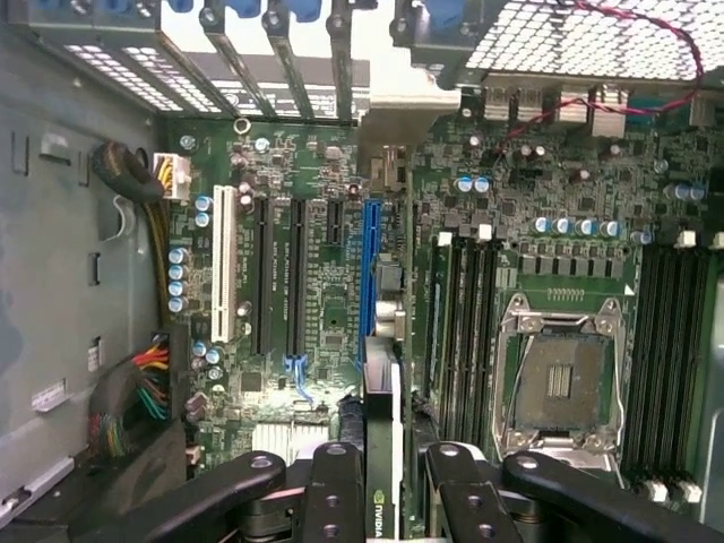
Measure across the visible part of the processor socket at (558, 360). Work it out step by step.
Actual span: about 8.0 cm
Edge pixels: (557, 446), (559, 312)
Apparent span = sqrt((559 - 557)^2 + (446 - 312)^2) = 134 px
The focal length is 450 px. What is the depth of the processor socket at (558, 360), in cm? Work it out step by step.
Depth = focal length * actual span / apparent span = 450 * 8.0 / 134 = 26.9 cm
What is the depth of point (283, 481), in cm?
9.6
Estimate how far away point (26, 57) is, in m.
0.15
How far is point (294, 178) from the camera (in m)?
0.25
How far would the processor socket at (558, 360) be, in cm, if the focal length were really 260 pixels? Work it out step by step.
Depth = focal length * actual span / apparent span = 260 * 8.0 / 134 = 15.5 cm
